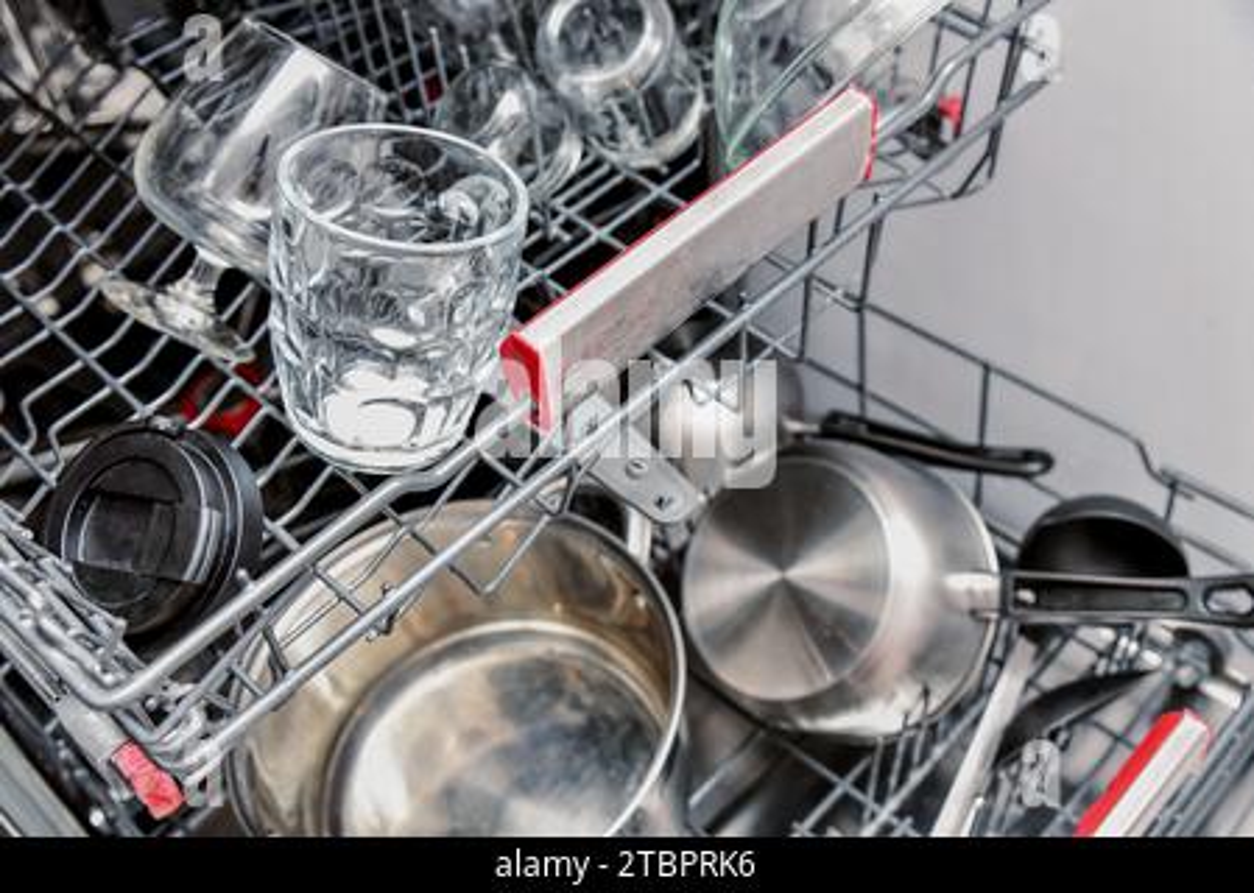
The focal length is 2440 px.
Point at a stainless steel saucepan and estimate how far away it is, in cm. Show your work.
Position in the image: (481, 699)
Opposite edges: (235, 754), (682, 654)
Size in the image = sqrt((682 - 235)^2 + (754 - 654)^2) = 458 px
Physical size: about 19.1 cm
Depth = focal length * physical size / size in the image = 2440 * 19.1 / 458 = 101.8 cm
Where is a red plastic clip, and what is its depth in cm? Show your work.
Position in the image: (149, 779)
Opposite edges: (118, 749), (177, 810)
Size in the image = sqrt((177 - 118)^2 + (810 - 749)^2) = 85 px
Physical size: about 2.4 cm
Depth = focal length * physical size / size in the image = 2440 * 2.4 / 85 = 68.9 cm
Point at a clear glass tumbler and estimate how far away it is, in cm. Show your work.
Position in the image: (389, 288)
Opposite edges: (370, 470), (406, 126)
Size in the image = sqrt((406 - 370)^2 + (470 - 126)^2) = 346 px
Physical size: about 10.5 cm
Depth = focal length * physical size / size in the image = 2440 * 10.5 / 346 = 74.0 cm
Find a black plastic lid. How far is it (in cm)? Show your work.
Position in the image: (157, 523)
Opposite edges: (104, 606), (213, 436)
Size in the image = sqrt((213 - 104)^2 + (606 - 436)^2) = 202 px
Physical size: about 6.2 cm
Depth = focal length * physical size / size in the image = 2440 * 6.2 / 202 = 74.9 cm
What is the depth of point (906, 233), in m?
1.031
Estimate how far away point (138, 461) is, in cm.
75.6
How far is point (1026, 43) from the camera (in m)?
0.848
